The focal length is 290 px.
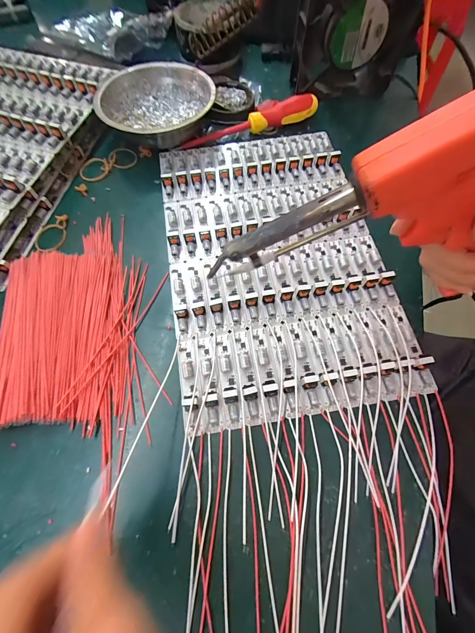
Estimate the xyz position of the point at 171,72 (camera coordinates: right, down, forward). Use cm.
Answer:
(-7.9, -29.1, 34.2)

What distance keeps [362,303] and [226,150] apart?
0.756ft

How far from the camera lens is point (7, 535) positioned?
18.6cm

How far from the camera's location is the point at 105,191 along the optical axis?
12.07 inches

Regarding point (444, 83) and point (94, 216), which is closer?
point (94, 216)

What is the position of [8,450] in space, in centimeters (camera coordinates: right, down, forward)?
(-16.3, 9.6, 20.5)

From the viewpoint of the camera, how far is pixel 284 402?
0.217 m

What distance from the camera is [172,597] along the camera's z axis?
6.94 inches

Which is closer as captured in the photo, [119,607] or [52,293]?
[119,607]

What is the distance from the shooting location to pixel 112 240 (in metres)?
0.279

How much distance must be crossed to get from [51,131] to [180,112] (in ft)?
0.457

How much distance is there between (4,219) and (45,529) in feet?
0.828

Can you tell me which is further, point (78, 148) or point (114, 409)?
point (78, 148)

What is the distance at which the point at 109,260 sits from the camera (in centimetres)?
26.8

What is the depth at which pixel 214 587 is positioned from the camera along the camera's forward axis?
177 mm

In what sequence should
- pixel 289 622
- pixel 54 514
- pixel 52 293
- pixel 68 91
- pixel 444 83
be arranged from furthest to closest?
pixel 444 83, pixel 68 91, pixel 52 293, pixel 54 514, pixel 289 622

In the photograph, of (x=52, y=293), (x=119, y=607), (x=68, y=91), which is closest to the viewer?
(x=119, y=607)

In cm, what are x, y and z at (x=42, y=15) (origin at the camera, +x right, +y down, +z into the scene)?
(-35.5, -54.9, 52.4)

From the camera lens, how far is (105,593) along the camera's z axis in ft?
0.358

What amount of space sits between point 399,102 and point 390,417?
394mm

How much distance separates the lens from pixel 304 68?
0.342 meters

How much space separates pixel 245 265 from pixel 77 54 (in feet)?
1.413

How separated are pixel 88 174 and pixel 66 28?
29.9cm
